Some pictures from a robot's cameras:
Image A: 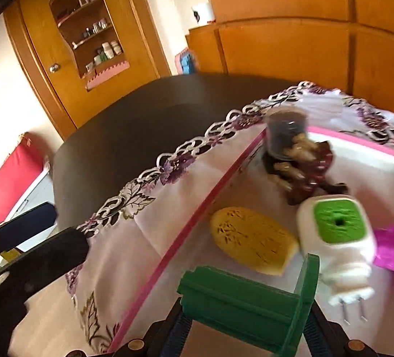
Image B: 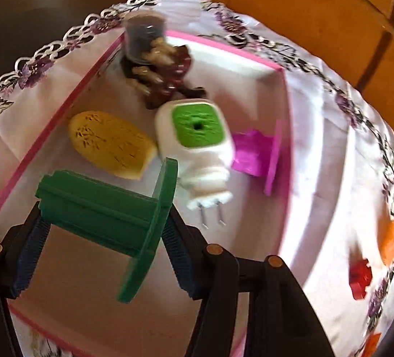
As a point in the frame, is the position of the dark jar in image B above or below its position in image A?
Above.
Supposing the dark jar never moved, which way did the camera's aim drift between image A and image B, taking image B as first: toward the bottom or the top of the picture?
The top.
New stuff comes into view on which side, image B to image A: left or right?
Left.
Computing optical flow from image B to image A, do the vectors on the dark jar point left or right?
Right.
